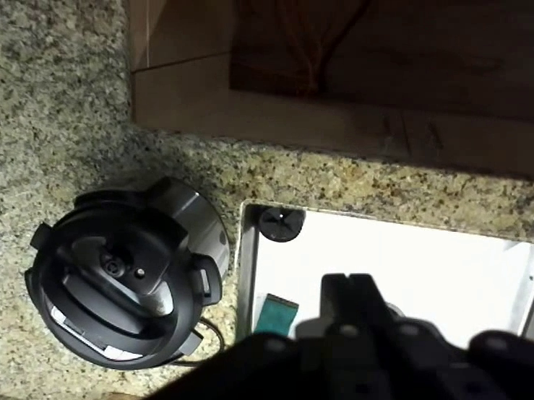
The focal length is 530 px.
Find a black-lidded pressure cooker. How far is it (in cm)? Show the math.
Pixel: (124, 275)
Endpoints: (113, 189), (146, 368)
Size in pixels = √((146 - 113)² + (368 - 189)²) = 182 px
Actual size ≈ 23.7 cm
Depth = focal length × actual size / size in pixels = 530 × 23.7 / 182 = 69.0 cm
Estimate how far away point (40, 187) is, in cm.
91.3
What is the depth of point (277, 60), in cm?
150.9
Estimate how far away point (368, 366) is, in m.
0.111
